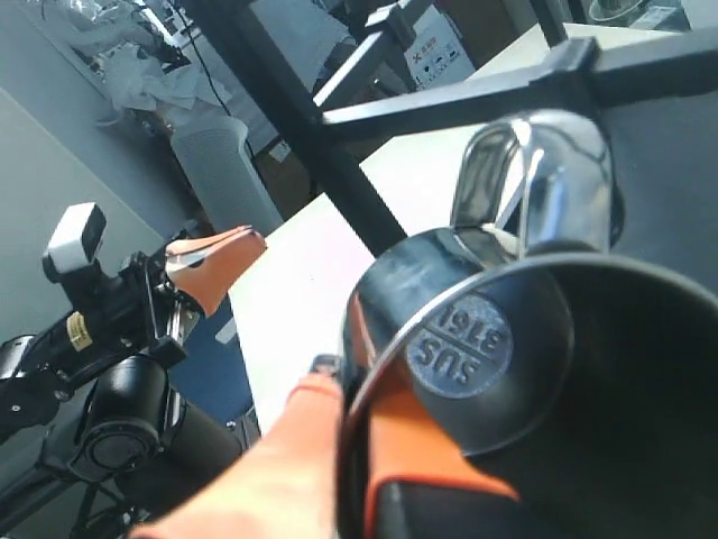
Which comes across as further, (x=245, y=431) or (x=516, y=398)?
(x=245, y=431)

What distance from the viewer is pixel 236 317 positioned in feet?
2.91

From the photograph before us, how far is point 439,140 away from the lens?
35.64 inches

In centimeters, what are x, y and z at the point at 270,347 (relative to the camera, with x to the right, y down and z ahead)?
(-12.0, 14.0, 76.3)

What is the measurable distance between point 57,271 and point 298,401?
0.43m

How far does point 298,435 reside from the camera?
8.2cm

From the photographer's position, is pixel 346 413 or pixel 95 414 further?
pixel 95 414

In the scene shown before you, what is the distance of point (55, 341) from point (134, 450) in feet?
0.40

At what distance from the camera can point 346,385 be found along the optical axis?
0.10 m

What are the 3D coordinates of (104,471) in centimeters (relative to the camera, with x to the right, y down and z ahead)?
(-23.4, 20.8, 51.7)

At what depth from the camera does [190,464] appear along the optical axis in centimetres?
55.7

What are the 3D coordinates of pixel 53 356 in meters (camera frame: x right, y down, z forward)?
(-0.260, 0.094, 0.478)

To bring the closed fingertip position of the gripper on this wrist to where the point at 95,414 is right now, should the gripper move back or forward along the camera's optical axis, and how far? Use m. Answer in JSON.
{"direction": "forward", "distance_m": 0.389}

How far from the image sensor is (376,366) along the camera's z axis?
0.313 feet

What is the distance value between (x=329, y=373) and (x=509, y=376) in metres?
0.06

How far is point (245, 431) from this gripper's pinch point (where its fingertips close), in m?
0.56

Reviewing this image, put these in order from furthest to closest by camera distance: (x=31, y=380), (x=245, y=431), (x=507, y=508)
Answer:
(x=245, y=431) > (x=31, y=380) > (x=507, y=508)

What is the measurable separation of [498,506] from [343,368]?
4.5cm

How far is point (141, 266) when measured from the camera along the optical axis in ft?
1.55

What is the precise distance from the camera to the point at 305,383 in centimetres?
9.9

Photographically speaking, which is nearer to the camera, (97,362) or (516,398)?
(516,398)

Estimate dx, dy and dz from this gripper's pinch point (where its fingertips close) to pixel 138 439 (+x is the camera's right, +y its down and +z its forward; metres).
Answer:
(-0.199, 0.144, 0.388)

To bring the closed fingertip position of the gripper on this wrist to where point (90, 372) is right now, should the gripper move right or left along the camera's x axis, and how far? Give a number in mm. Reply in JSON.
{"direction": "left", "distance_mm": 234}

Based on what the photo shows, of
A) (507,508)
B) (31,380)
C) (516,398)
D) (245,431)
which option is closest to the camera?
(507,508)

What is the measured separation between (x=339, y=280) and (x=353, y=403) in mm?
694

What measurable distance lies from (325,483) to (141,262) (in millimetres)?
445

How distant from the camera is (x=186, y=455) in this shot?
55.3 cm
